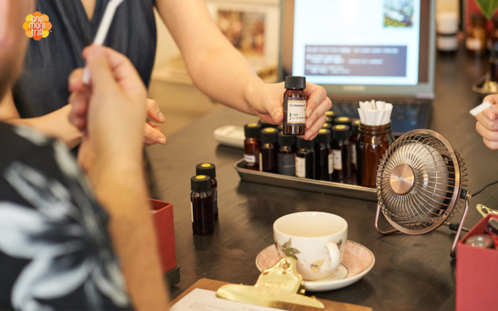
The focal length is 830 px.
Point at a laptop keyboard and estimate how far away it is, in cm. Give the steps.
Pixel: (399, 114)
Edge pixels: (332, 107), (430, 116)
Span in pixels = sqrt((430 - 332)**2 + (116 - 107)**2) = 98 px
Real span ~ 20.7 cm
Depth = focal length * real span / span in pixels = 830 * 20.7 / 98 = 175.3 cm
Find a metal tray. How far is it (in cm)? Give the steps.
Pixel: (305, 183)
Edge pixels: (235, 170), (376, 196)
Span in pixels = sqrt((376 - 235)**2 + (196 - 170)**2) = 143 px
Real span ~ 23.1 cm
Depth = focal length * real span / span in pixels = 830 * 23.1 / 143 = 134.1 cm
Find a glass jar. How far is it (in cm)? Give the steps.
Pixel: (371, 152)
Edge pixels: (362, 186), (378, 125)
Span in pixels = sqrt((378 - 362)**2 + (186 - 125)**2) = 63 px
Real span ~ 9.9 cm
Depth = focal length * real span / span in pixels = 830 * 9.9 / 63 = 130.4 cm
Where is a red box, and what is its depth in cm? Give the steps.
Pixel: (164, 233)
Edge pixels: (160, 201), (169, 270)
Span in pixels = sqrt((169 - 160)**2 + (270 - 201)**2) = 70 px
Real span ~ 8.9 cm
Depth = focal length * real span / span in pixels = 830 * 8.9 / 70 = 105.5 cm
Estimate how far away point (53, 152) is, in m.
0.77
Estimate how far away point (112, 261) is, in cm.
76.8
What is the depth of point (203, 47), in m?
1.58
